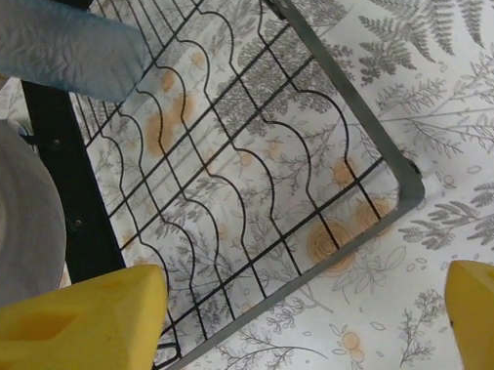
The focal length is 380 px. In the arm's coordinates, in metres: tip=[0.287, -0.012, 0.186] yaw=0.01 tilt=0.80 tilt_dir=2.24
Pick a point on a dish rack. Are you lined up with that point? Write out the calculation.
Dish rack: pixel (153, 191)
Where the gripper would land if lowered straight down: (451, 228)
Error right in the picture ≈ -0.288 m
Error up in the picture ≈ 0.030 m
Picture right, in the arm's axes = (cos(yaw), sin(yaw)) = (cos(0.01), sin(0.01)) = (1.000, 0.010)
Picture up, in the arm's axes = (-sin(yaw), cos(yaw)) = (-0.010, 1.000)
Move = error right × picture right + error up × picture up = -0.288 × (1.000, 0.010) + 0.030 × (-0.010, 1.000) = (-0.288, 0.027) m
New position = tip + move = (0.287, -0.012) + (-0.288, 0.027) = (-0.001, 0.015) m
Length of the move = √((-0.288)² + 0.027²) = 0.289 m
Lined up (within 0.02 m)? 0.289 ≥ 0.02, so no
